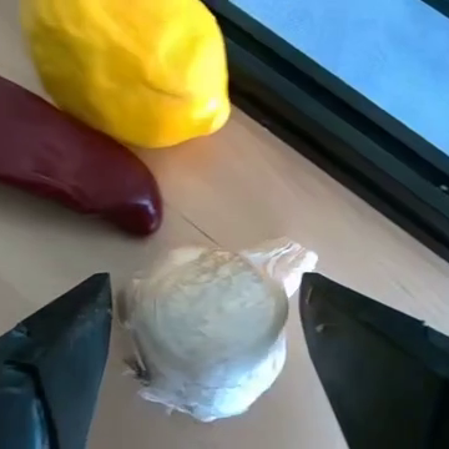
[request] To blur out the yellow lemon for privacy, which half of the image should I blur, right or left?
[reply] left
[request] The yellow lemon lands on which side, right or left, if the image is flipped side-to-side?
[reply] right
